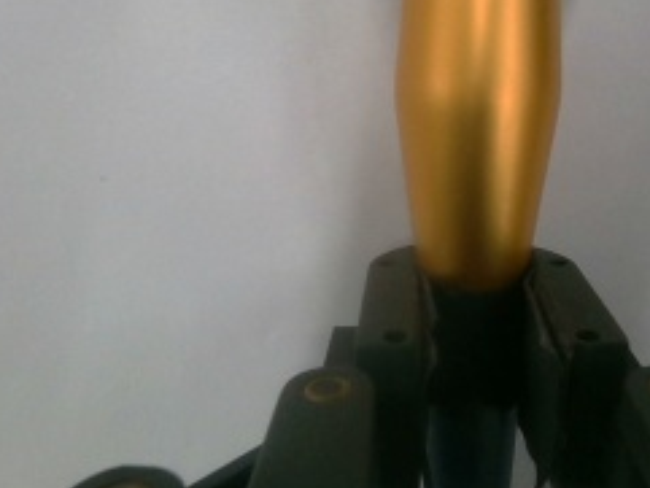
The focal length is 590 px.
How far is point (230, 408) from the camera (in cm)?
11.2
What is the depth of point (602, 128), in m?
0.11
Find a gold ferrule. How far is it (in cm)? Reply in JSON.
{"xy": [478, 55], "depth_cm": 7.2}
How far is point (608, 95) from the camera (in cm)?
11.2
